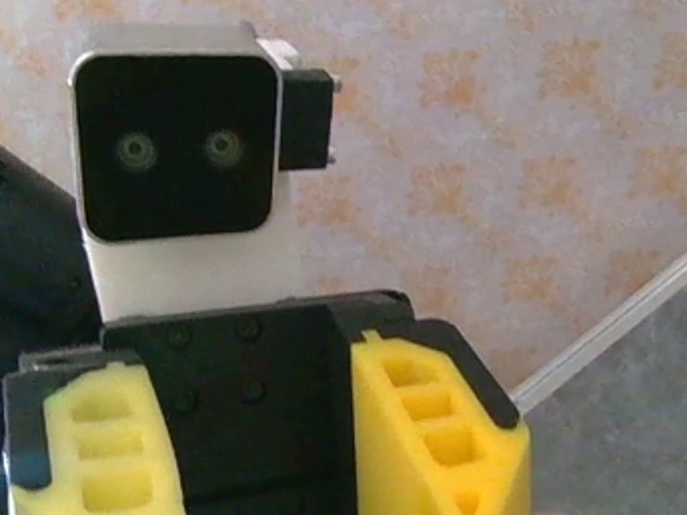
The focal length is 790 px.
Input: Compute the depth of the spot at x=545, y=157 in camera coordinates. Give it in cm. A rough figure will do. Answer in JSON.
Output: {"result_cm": 66}
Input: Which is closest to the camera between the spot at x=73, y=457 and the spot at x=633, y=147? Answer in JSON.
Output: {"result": "spot at x=73, y=457"}
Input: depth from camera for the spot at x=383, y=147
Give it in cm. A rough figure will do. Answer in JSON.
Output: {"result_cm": 65}
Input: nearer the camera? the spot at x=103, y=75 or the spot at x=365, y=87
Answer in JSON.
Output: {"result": "spot at x=103, y=75"}
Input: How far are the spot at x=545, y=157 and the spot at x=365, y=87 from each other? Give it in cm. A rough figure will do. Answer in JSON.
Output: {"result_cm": 16}
